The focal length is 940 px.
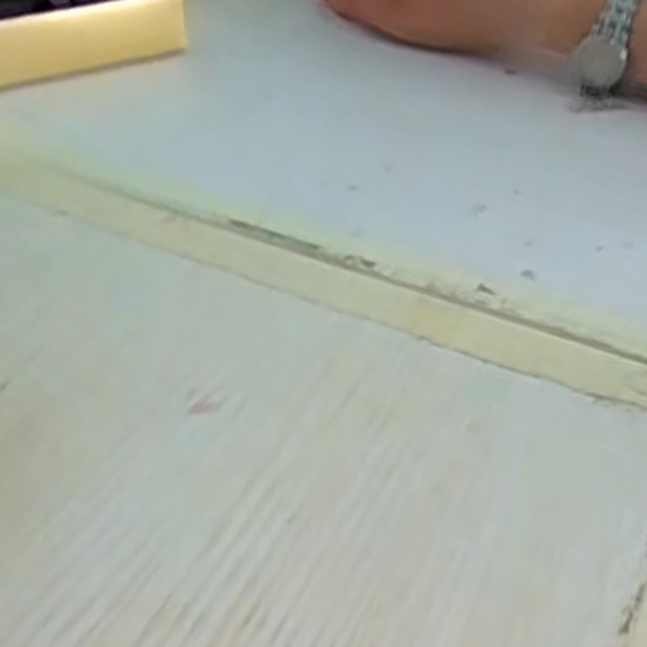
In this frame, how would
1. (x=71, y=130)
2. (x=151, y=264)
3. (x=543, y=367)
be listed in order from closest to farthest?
(x=543, y=367) → (x=151, y=264) → (x=71, y=130)

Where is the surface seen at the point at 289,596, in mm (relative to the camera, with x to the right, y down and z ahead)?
(-9, 71, 242)

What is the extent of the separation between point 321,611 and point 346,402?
76 millimetres

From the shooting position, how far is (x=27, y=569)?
0.248 m

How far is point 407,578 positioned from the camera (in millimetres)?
247

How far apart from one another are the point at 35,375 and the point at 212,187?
0.425 feet

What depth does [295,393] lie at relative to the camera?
30.0 cm

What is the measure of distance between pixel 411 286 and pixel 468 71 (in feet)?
0.588

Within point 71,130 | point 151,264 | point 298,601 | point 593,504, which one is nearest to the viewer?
point 298,601

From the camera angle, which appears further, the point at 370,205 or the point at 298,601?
the point at 370,205

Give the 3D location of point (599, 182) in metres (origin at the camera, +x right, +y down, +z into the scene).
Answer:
(0.116, -0.059, 0.403)

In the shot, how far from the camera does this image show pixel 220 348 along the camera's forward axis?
0.316 metres

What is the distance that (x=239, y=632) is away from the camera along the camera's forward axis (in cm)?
23.3

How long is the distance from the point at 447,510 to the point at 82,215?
0.192 metres

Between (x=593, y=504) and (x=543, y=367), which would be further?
(x=543, y=367)

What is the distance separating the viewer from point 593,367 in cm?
31.6

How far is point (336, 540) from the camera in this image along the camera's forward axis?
0.256 m

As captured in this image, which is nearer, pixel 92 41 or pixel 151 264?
pixel 151 264

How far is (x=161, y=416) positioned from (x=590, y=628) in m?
0.140

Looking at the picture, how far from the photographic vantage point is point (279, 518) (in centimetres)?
26.2

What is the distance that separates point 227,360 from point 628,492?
0.132 m

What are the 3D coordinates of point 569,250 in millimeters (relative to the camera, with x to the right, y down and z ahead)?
(95, -28, 367)

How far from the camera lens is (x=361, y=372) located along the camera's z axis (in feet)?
1.015
